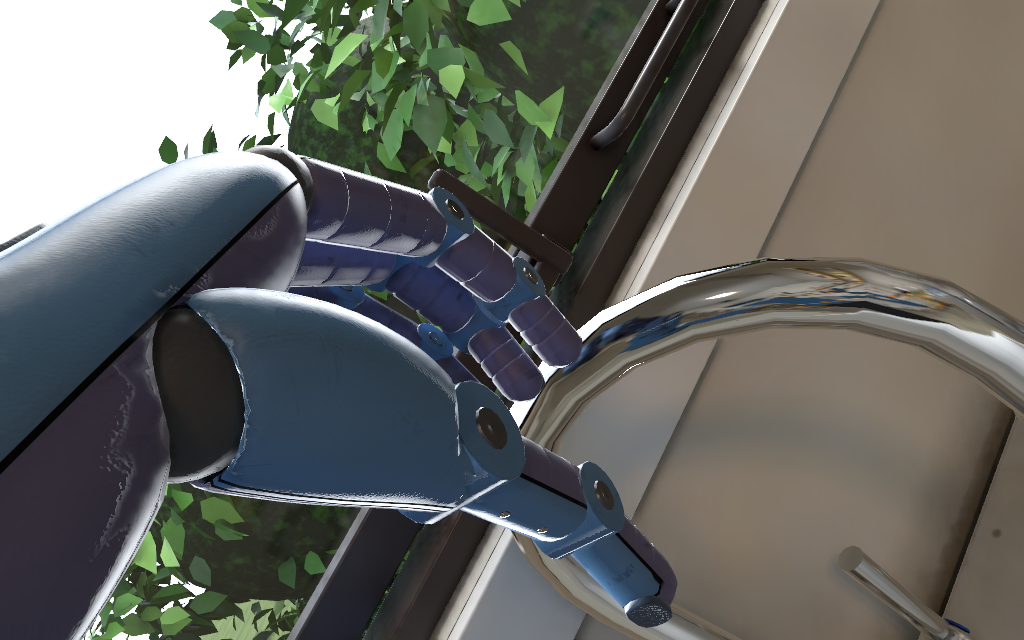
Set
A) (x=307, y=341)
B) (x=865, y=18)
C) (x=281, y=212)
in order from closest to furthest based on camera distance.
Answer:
(x=307, y=341) < (x=281, y=212) < (x=865, y=18)

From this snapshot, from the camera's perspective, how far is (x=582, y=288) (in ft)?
1.369

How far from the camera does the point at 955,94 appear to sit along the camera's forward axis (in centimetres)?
49.4

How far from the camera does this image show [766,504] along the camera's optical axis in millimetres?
425

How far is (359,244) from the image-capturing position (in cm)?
15.4

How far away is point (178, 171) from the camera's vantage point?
10.6cm

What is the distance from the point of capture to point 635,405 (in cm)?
38.4

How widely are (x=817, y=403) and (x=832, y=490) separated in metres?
0.058

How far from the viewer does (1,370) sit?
0.065 m

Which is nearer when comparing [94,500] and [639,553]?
[94,500]

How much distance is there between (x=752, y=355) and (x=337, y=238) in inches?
13.44

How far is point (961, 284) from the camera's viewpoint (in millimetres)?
485

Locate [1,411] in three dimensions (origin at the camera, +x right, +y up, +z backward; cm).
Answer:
(-4.7, -0.8, -6.2)

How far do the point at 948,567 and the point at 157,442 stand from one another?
0.544m

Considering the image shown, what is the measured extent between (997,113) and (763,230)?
0.247m

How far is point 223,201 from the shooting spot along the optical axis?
0.103 m

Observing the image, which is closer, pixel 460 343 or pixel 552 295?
pixel 460 343

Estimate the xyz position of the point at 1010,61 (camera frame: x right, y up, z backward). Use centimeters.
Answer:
(37.8, 19.6, -51.3)

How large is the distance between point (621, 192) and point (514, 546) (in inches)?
9.29

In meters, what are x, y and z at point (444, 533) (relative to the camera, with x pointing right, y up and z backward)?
(-0.039, -0.123, -0.389)

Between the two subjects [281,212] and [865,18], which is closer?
[281,212]

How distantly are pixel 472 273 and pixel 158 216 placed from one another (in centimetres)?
10.0

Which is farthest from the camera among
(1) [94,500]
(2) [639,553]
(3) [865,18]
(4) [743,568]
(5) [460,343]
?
(3) [865,18]
